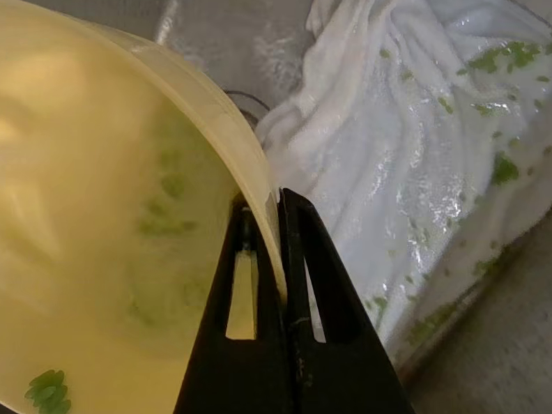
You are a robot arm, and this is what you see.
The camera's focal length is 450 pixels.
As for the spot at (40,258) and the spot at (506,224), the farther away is the spot at (506,224).
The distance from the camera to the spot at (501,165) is 382 mm.
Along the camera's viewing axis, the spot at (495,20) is 362 mm out.
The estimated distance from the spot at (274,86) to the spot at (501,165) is 199 mm.
